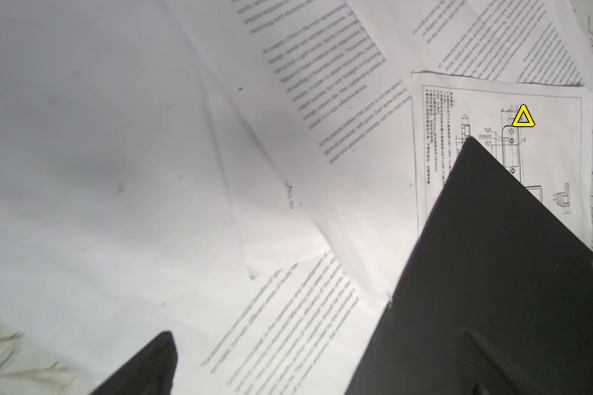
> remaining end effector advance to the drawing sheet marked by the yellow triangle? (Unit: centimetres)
approximately 19 centimeters
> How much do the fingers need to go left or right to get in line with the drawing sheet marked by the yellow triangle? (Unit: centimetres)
19 centimeters right
